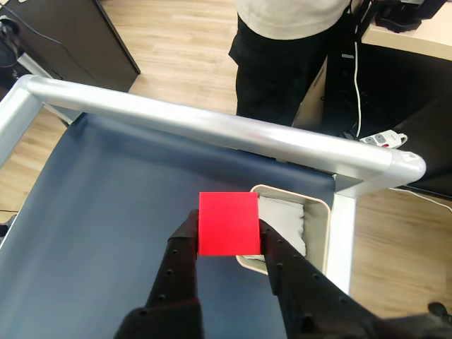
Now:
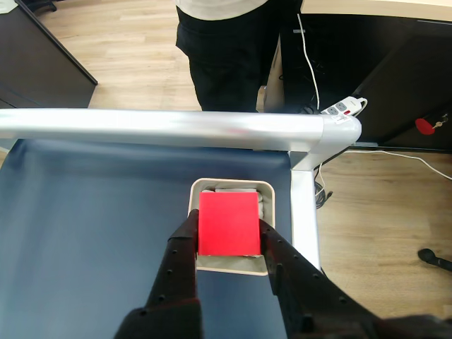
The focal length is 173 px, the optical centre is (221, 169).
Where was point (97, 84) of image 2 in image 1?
[139, 73]
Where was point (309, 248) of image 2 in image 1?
[341, 273]
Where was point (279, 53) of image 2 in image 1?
[323, 74]
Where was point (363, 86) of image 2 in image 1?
[406, 123]
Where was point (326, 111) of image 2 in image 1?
[364, 140]
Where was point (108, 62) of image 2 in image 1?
[153, 55]
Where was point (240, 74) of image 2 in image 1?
[287, 90]
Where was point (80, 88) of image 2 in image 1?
[124, 75]
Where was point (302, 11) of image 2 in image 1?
[363, 41]
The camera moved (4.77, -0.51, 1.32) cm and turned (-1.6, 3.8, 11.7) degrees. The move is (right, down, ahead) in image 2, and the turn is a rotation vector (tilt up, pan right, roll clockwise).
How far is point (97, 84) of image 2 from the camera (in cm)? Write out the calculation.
Same point in image 1: (139, 73)
Lens distortion: small
With the camera's turn undone = (139, 73) rotated by (1.6, -3.8, -11.7) degrees = (104, 84)
Shift in x = 104 - 97 = 7 px, too small to triangulate
Depth ~ 130.5 cm
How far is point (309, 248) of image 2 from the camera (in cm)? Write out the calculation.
Same point in image 1: (341, 273)
Lens distortion: small
With the camera's turn undone = (341, 273) rotated by (1.6, -3.8, -11.7) degrees = (340, 238)
Shift in x = 340 - 309 = 31 px
Pixels from centre = 340 - 221 = 119 px
Depth = (focal length * move right - pixels from centre * move ahead) / shift = (173 * 4.77 - 119 * 1.32) / 31 = (825.21 - 157.08) / 31 = 668.13 / 31 = 21.6 cm
